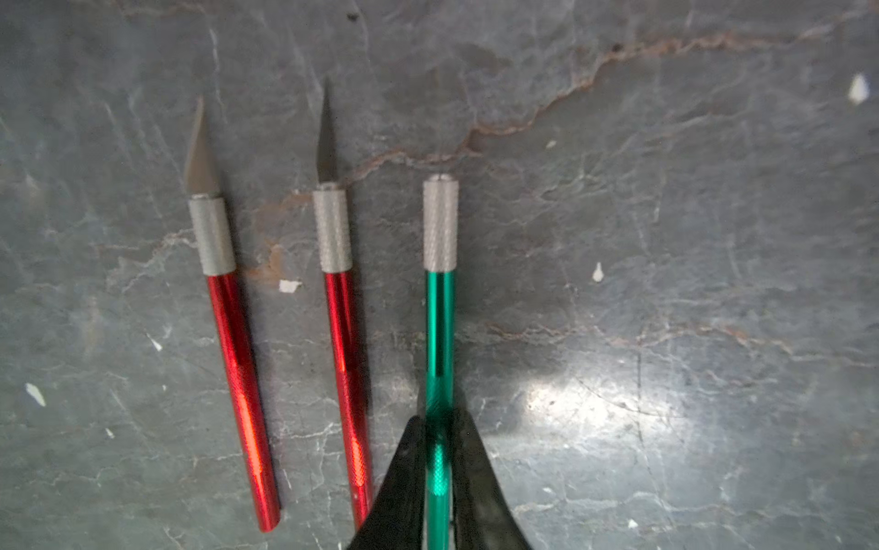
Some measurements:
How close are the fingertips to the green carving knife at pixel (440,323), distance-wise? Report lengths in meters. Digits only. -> 0.038
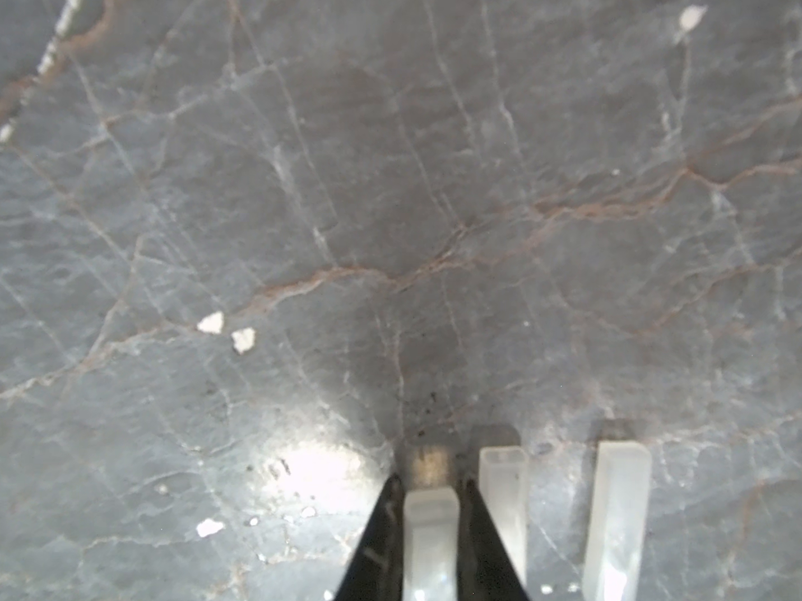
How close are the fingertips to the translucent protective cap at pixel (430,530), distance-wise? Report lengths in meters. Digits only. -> 0.015
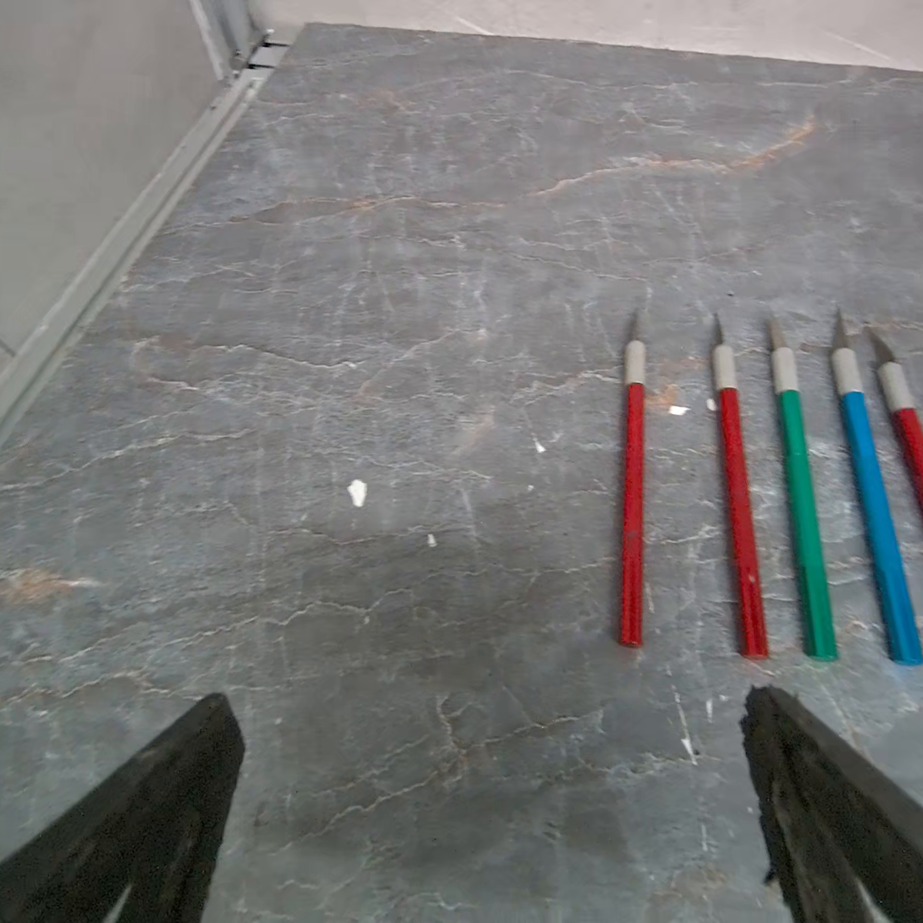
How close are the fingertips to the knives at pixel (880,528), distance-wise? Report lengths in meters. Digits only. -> 0.157
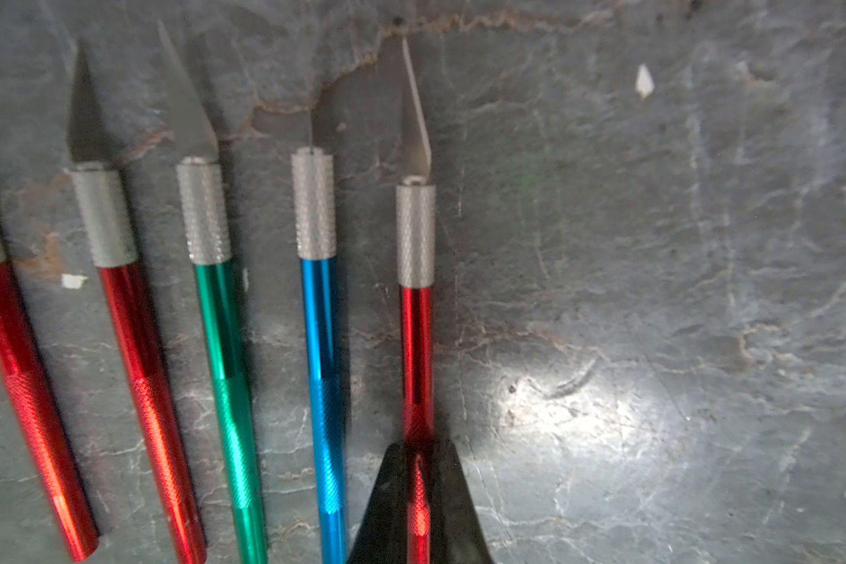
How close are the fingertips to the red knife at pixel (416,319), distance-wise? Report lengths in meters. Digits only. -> 0.042
